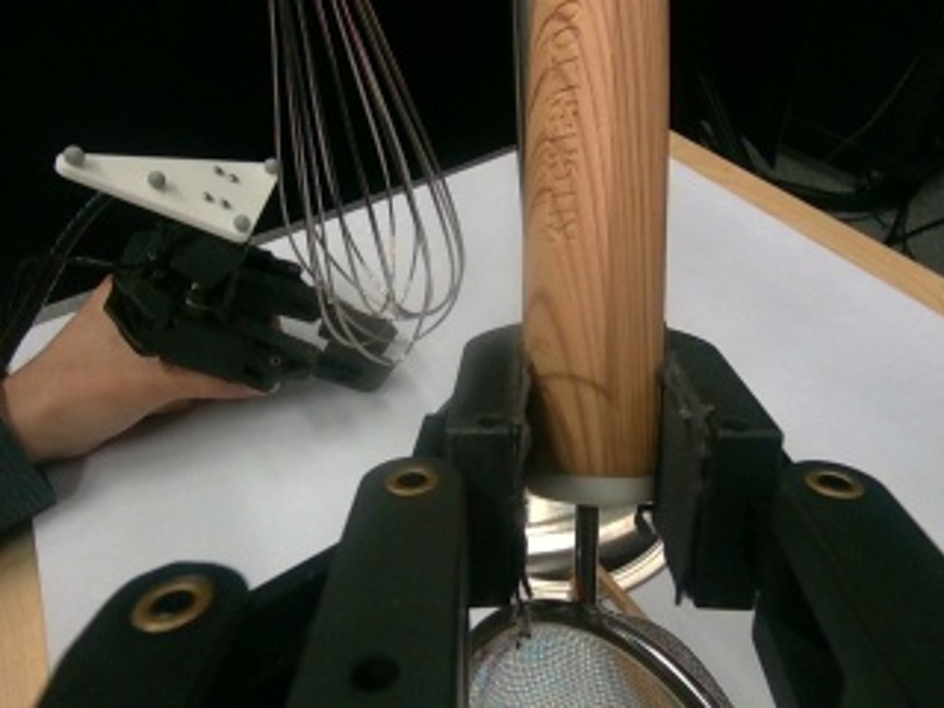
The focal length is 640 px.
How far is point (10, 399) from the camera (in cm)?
30.7
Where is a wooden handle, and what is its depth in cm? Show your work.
Location: (597, 42)
Endpoints: (526, 240), (665, 240)
Size in the image = 665 - 526 = 139 px
Actual size ≈ 2.1 cm
Depth = focal length · actual size / size in the image = 640 · 2.1 / 139 = 9.7 cm
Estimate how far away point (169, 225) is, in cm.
29.5
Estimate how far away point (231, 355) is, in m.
0.306
